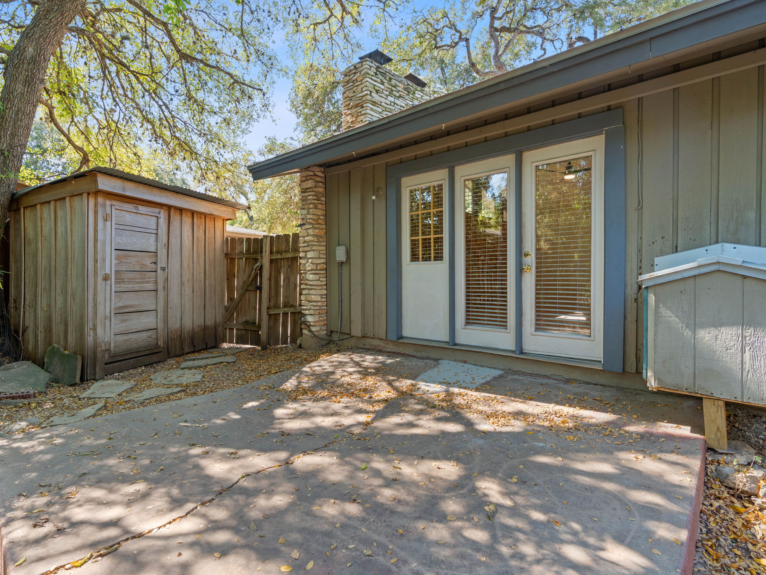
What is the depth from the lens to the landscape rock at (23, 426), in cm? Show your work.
Edges: (4, 432), (38, 418)
Physical size across the line of sight ~ 28.4 cm
Apparent size = sqrt((38 - 4)**2 + (432 - 418)**2) = 37 px
Focal length ~ 380 px
Depth = focal length * physical size / apparent size = 380 * 28.4 / 37 = 291.7 cm
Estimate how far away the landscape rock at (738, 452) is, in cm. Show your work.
Edges: (716, 449), (754, 456)
Physical size across the line of sight ~ 21.7 cm
Apparent size = sqrt((754 - 716)**2 + (456 - 449)**2) = 39 px
Depth = focal length * physical size / apparent size = 380 * 21.7 / 39 = 211.4 cm
